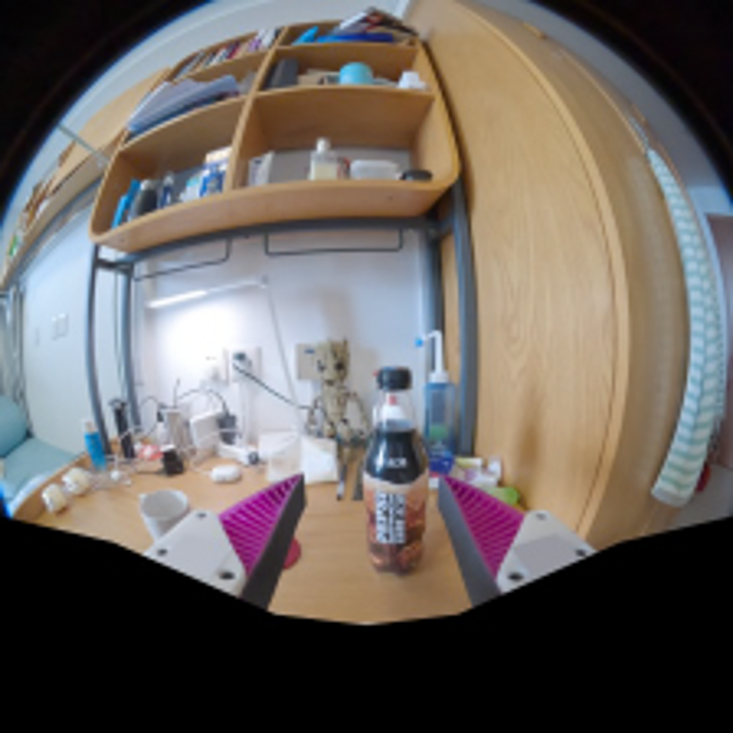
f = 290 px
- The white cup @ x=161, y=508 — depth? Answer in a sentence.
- Relative to the camera, the white cup @ x=161, y=508 sits at a depth of 29.5 cm.
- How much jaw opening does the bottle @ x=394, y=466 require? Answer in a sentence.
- For the bottle @ x=394, y=466, the width is 5.8 cm.
